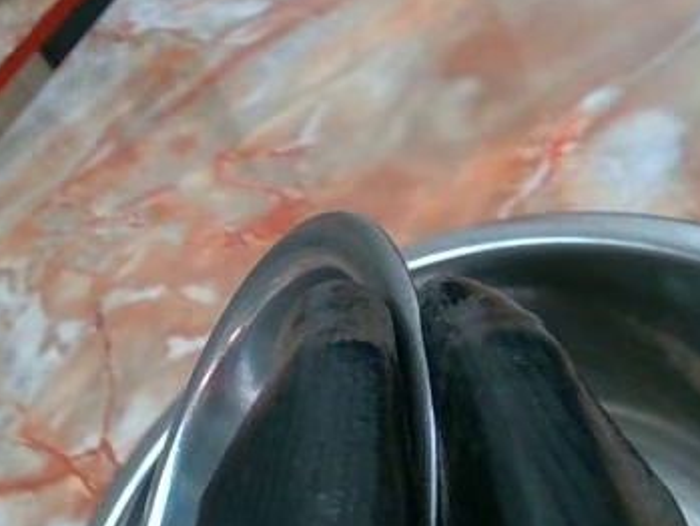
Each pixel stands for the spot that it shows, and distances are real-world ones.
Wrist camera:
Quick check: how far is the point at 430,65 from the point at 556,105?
approximately 83 mm
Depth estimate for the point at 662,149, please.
approximately 259 mm
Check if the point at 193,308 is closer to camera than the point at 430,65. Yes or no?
yes
